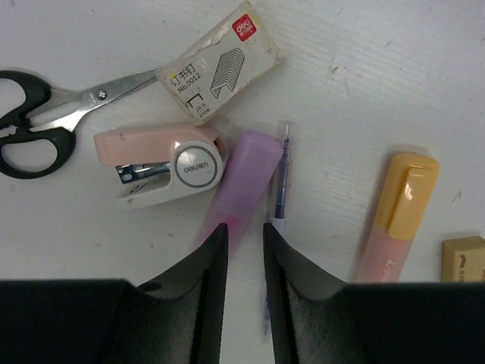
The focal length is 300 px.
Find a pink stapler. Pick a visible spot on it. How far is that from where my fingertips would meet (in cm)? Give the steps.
Where the fingertips would meet: pixel (245, 222), depth: about 14.9 cm
Pink stapler: pixel (163, 167), depth: about 14.9 cm
Forward = object depth - fingertip depth = 14.9 - 14.9 = 0.0 cm
Right of the fingertips: about -4.1 cm
Down from the fingertips: about -2.7 cm
Total distance = sqrt(forward^2 + right^2 + down^2) = sqrt(0.0^2 + (-4.1)^2 + (-2.7)^2) = 4.9 cm
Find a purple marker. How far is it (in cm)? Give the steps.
Position in the image: (246, 171)
Edges: (219, 186), (260, 204)
Apparent span = sqrt((260 - 219)^2 + (204 - 186)^2) = 45 px
Physical span: about 2.4 cm
Depth = focal length * physical span / apparent span = 300 * 2.4 / 45 = 16.0 cm
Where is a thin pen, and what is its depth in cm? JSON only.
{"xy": [280, 174], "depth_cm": 16.4}
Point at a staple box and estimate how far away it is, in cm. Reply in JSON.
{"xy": [220, 72], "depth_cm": 13.6}
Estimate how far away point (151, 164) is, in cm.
15.0
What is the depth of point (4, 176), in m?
0.18
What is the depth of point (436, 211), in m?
0.17
